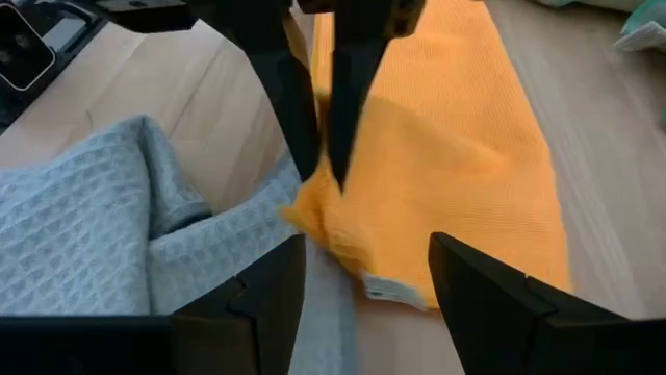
Question: Left or right: where is the white tag at (385, 288) relative to the jaws? Answer in JSON.
Answer: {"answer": "right"}

Question: How far does the TCP still need to travel forward to reach the level of the white tag at (385, 288)? (in mm) Answer in JSON.
Answer: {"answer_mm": 28}

Question: Where does the white tag at (385, 288) lie vertically with respect to the gripper's line of approach, according to the wrist camera? (in mm) Answer in JSON. Use signs: + is up.
Answer: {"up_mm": -37}

